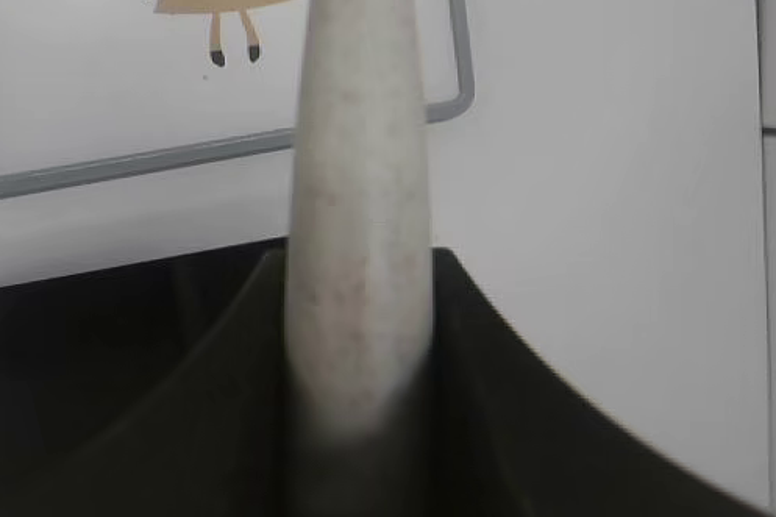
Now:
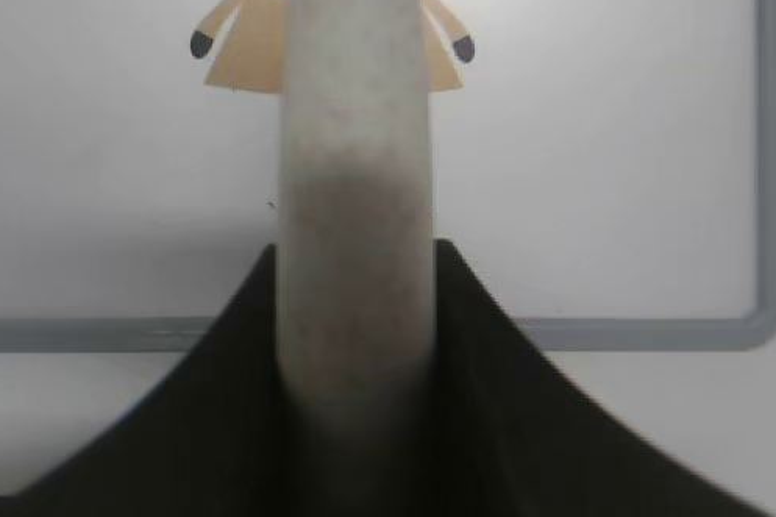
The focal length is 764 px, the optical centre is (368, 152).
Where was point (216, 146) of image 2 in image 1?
[167, 46]
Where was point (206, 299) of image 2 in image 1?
[177, 135]
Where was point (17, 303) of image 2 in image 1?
[63, 156]
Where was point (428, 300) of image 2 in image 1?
on the gripper
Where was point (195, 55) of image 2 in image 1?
out of view
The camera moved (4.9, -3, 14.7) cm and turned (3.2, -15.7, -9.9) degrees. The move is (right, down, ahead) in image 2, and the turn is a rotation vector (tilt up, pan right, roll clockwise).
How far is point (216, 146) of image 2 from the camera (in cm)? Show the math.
In image 1: (167, 46)
Lens distortion: small
With the camera's turn undone = (167, 46) rotated by (-3.2, 15.7, 9.9) degrees = (397, 78)
Disparity in x = 397 - 216 = 181 px
Pixels from centre = 397 - 368 = 29 px
Depth = (focal length × move right - pixels from centre × move ahead) / disparity = (764 × 4.9 - 29 × 14.7) / 181 = (3743.6 - 426.3) / 181 = 3317.3 / 181 = 18.3 cm
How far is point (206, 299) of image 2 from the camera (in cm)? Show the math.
In image 1: (177, 135)
Lens distortion: small
With the camera's turn undone = (177, 135) rotated by (-3.2, 15.7, 9.9) degrees = (391, 164)
Disparity in x = 391 - 206 = 185 px
Pixels from centre = 391 - 368 = 23 px
Depth = (focal length × move right - pixels from centre × move ahead) / disparity = (764 × 4.9 - 23 × 14.7) / 185 = (3743.6 - 338.1) / 185 = 3405.5 / 185 = 18.4 cm
